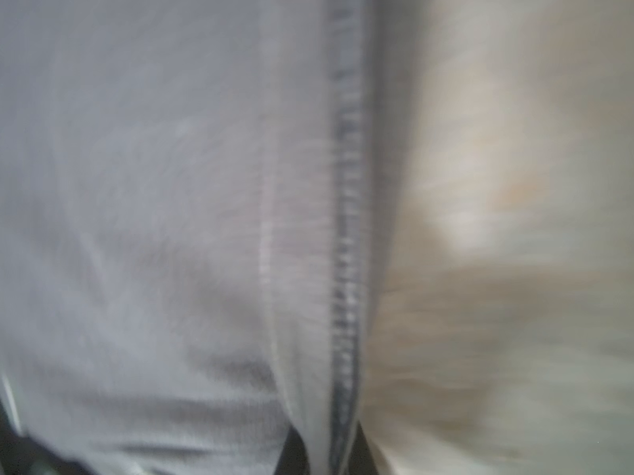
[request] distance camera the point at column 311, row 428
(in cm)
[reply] I'd say 7.4 cm.
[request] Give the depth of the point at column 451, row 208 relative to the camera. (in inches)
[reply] 2.7 in from the camera.
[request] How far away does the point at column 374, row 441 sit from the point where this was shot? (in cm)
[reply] Looks like 9.3 cm.
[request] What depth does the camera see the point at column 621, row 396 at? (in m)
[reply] It's about 0.069 m away.
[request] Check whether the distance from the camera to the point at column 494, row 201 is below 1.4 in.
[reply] No
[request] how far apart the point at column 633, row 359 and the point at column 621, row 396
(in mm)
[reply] roughly 11 mm
